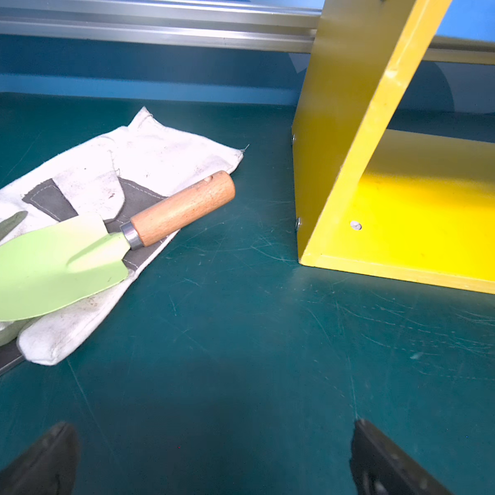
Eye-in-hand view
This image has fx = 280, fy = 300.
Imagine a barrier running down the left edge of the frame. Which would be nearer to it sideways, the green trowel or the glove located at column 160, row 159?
The green trowel.
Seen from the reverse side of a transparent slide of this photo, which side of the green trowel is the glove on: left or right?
Left.
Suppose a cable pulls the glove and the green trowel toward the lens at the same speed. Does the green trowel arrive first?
Yes.
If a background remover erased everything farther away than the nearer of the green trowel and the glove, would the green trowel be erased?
No.
